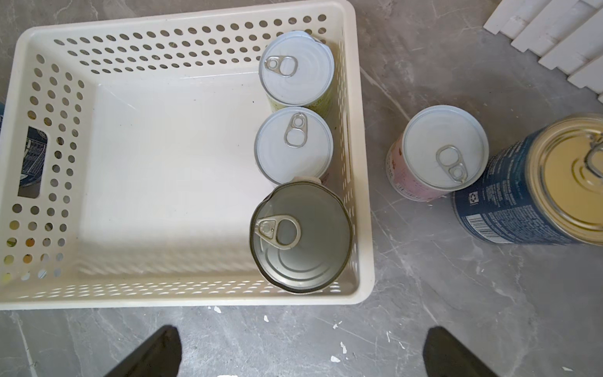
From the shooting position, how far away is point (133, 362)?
0.074 meters

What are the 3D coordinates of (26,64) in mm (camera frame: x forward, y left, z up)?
(261, 283, 118)

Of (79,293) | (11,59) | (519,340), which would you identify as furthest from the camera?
(11,59)

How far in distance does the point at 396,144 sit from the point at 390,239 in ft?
0.313

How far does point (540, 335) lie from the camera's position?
263 millimetres

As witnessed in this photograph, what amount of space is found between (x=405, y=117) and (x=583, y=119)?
0.480 feet

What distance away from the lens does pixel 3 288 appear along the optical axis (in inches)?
9.08

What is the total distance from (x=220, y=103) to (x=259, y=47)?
0.078 meters

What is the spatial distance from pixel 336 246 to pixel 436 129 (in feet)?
0.477

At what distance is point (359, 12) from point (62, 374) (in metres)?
0.528

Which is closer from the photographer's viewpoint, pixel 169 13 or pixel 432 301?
pixel 432 301

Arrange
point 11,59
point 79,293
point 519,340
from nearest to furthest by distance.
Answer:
1. point 79,293
2. point 519,340
3. point 11,59

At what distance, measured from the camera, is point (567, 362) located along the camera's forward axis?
0.848ft

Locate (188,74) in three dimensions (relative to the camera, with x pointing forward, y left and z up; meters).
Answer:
(0.327, 0.143, 0.134)

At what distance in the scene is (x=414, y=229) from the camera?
0.940 feet

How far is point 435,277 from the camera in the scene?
0.277 metres

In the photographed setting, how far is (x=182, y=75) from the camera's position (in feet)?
1.078

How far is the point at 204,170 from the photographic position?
309 mm

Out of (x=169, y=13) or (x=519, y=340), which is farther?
(x=169, y=13)

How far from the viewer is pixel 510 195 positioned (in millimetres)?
202

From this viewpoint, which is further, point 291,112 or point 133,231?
point 133,231

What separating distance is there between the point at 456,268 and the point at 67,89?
1.557ft

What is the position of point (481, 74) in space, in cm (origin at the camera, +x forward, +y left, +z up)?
(31.7, -21.2, 12.6)
